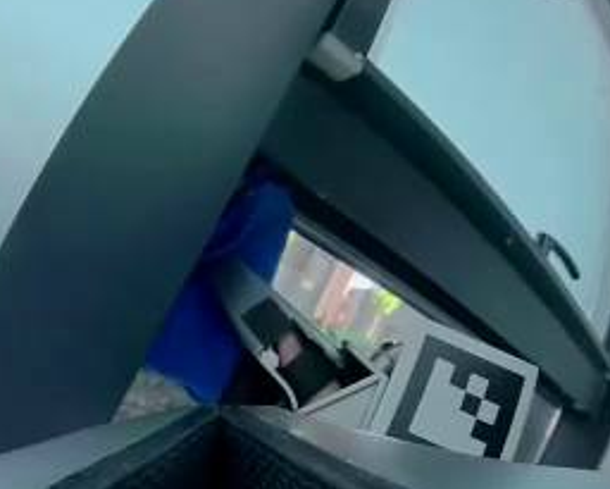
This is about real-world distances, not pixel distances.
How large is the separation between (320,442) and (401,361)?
78 mm

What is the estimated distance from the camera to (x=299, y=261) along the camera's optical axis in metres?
0.344

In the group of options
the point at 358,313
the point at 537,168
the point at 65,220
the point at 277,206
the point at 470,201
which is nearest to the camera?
the point at 65,220

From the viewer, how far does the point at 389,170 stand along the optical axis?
10.48 inches

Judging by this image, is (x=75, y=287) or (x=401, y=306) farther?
(x=401, y=306)

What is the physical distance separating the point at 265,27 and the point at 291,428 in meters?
0.169

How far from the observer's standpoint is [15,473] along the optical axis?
2.06 inches

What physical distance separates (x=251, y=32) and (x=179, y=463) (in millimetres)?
175

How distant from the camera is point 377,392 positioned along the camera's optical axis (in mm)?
157

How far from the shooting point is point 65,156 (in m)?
0.118

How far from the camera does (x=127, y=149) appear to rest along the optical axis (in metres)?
0.131

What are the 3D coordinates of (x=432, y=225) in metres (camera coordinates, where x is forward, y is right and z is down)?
(0.295, 0.103, -0.015)

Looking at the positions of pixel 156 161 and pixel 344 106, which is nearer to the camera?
pixel 156 161

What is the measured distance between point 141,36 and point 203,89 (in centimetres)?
3.6

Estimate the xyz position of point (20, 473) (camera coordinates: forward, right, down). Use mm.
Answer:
(53, -56, 50)

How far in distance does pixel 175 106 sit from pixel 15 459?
13.8 centimetres

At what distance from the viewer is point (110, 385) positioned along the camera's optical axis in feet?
0.441

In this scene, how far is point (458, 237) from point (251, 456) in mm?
275

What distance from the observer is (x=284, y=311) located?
19.6cm

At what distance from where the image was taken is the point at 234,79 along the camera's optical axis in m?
0.153

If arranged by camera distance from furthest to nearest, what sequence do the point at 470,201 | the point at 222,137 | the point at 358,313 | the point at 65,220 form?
the point at 358,313 → the point at 470,201 → the point at 222,137 → the point at 65,220

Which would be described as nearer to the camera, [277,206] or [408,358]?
[408,358]

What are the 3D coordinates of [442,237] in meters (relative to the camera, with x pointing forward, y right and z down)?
(0.303, 0.113, -0.005)
